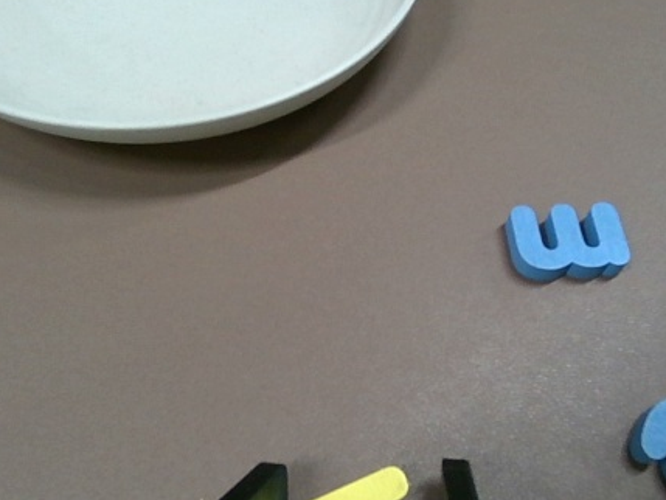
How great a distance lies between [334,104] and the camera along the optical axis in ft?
0.735

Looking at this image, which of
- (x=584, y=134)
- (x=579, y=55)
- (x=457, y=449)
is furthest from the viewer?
(x=579, y=55)

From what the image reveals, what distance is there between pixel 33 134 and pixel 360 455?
6.12 inches

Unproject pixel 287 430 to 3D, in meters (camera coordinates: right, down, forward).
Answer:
(-0.012, 0.050, 0.165)

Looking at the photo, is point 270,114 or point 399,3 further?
point 399,3

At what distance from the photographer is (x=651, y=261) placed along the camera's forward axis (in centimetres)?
18.9

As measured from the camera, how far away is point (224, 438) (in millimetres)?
164

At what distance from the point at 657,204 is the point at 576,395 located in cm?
8.0

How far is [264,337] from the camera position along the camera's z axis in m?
0.179

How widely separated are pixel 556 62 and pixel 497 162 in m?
0.059

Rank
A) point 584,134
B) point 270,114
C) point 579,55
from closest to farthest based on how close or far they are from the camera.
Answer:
point 270,114, point 584,134, point 579,55

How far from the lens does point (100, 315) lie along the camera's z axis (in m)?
0.183

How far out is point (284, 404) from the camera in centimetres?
16.8

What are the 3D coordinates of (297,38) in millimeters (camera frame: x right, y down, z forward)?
(-13, -81, 238)

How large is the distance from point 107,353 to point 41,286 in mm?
32

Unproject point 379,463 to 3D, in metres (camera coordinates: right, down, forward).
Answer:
(0.013, 0.058, 0.159)

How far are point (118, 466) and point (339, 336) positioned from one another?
0.224ft

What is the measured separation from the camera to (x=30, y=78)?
22.5 cm

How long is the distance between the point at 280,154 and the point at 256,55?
4.6 cm

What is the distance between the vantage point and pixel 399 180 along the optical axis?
0.207 meters

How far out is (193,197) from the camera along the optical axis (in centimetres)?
20.4

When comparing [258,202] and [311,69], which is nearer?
[258,202]

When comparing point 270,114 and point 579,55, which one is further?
point 579,55
